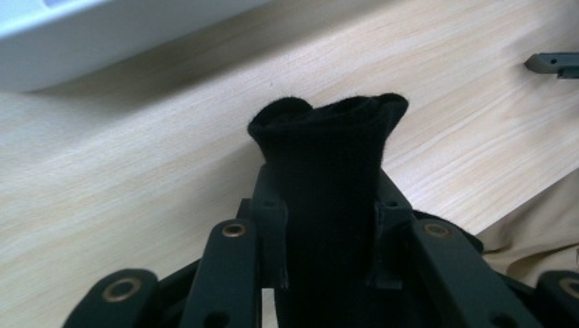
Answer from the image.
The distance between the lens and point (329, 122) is 0.080 meters.
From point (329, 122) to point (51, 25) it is 0.075 meters.
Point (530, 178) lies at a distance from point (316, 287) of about 0.236 meters.
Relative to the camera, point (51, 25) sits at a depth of 0.073 meters.
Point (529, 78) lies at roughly 0.220 meters from the camera.
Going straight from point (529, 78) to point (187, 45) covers 0.243 meters.
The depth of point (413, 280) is 0.072 meters.
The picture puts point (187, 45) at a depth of 0.153 meters.
